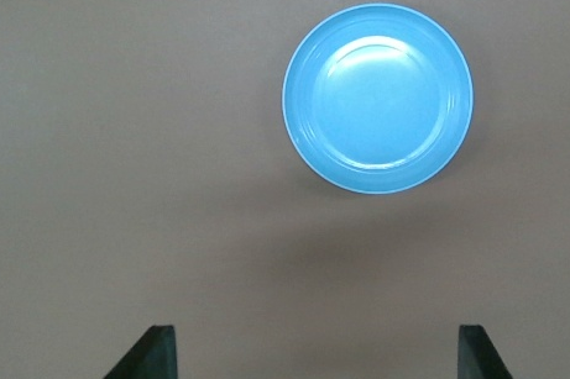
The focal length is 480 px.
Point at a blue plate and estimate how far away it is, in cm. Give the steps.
Position in the image: (378, 94)
Opposite edges: (283, 98), (472, 98)
Size in the image = 472 − 283 = 189 px
Physical size ≈ 19.7 cm
Distance from the camera = focal length × physical size ÷ size in the image = 480 × 19.7 ÷ 189 = 50.0 cm
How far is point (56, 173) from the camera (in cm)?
52.8
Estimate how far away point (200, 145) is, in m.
0.525
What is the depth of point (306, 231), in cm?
54.2
